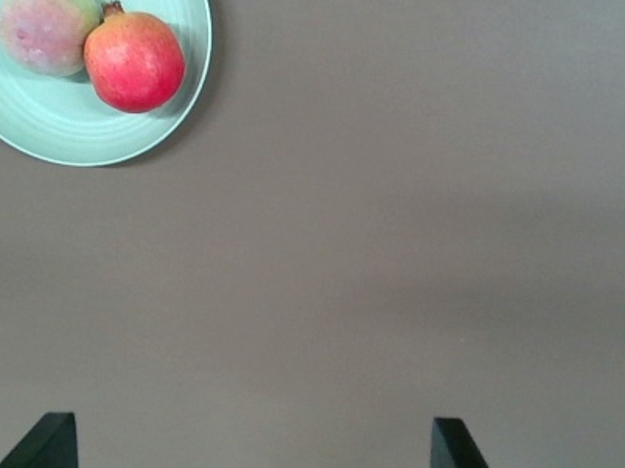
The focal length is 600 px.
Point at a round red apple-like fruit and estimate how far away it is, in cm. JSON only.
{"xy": [134, 59], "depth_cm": 45.2}
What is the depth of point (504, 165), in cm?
54.7
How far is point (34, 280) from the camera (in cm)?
57.3
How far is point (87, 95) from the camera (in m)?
0.53
